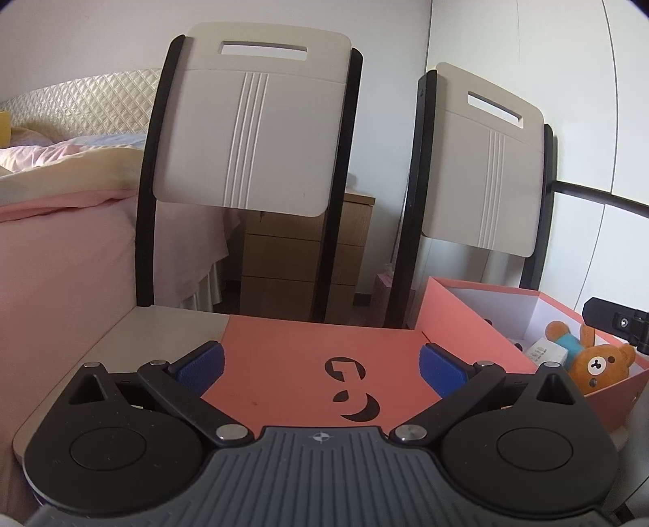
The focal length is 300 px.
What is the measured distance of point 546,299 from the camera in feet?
1.701

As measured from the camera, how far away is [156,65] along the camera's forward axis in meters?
1.026

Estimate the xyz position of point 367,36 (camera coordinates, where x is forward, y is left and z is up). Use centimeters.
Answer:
(112.5, -22.6, 113.3)

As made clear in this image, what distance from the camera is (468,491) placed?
0.128ft

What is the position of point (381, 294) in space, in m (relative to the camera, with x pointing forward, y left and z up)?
(1.269, -0.258, -0.095)

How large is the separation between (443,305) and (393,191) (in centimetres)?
107.6

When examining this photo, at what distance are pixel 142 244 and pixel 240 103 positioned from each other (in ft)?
0.955

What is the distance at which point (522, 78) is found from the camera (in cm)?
57.8

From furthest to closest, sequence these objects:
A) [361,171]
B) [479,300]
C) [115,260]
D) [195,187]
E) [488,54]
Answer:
[361,171], [488,54], [479,300], [195,187], [115,260]

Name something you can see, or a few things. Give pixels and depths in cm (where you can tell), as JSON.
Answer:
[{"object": "black logo", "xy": [369, 409], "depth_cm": 29.2}, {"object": "white packet", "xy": [547, 352], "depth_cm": 32.3}, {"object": "orange plush bear", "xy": [600, 367]}, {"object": "flat coral lid", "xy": [292, 365], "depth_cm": 34.9}, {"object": "coral box", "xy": [466, 320], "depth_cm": 37.5}, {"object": "pale table", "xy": [121, 345], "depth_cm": 36.1}]

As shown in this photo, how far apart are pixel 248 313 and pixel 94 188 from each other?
747mm

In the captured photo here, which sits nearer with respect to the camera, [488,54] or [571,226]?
[571,226]

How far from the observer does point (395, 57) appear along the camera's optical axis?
1.176 meters

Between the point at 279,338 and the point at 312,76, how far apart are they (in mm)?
421

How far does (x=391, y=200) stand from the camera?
1.418m

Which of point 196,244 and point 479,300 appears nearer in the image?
point 479,300

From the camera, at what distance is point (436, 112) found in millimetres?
456

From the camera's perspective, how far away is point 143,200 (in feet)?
1.447
